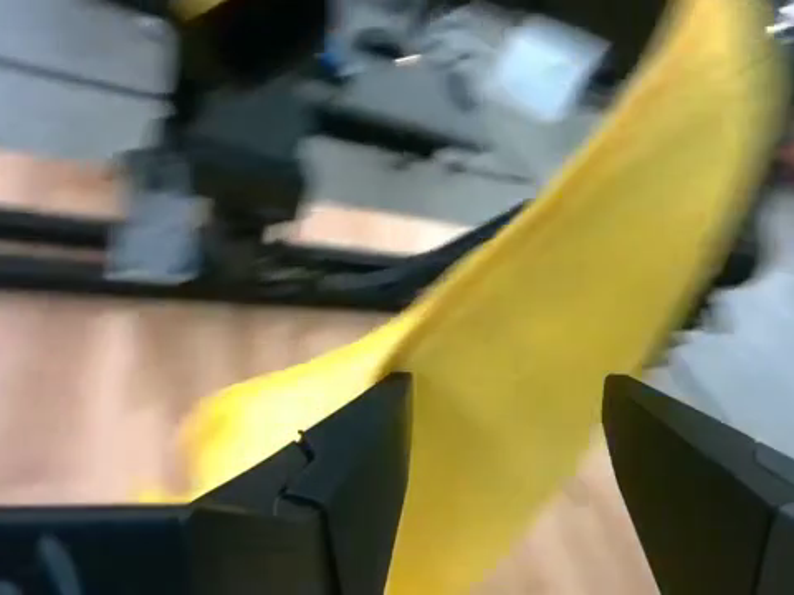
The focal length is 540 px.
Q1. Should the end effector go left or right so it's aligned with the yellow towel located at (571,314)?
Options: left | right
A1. right

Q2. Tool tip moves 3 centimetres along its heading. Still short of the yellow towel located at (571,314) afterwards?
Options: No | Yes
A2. No

